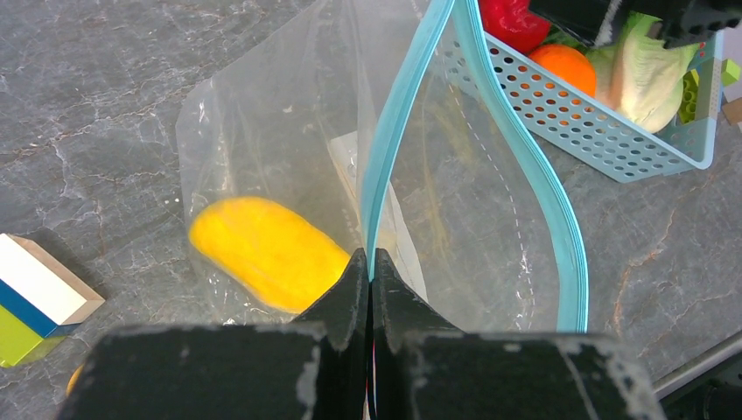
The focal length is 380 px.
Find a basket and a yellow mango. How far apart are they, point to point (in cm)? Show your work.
Basket: pixel (634, 155), depth ≈ 37.2 cm
Yellow mango: pixel (254, 236), depth ≈ 27.4 cm
Offset in the image plane ≈ 35.2 cm
Depth offset = 37.2 - 27.4 = 9.8 cm
Distance = sqrt(offset in the image plane^2 + depth offset^2) = sqrt(35.2^2 + 9.8^2) = 36.5 cm
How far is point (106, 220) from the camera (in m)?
0.271
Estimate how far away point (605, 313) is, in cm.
38.3
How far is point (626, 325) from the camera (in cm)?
38.8
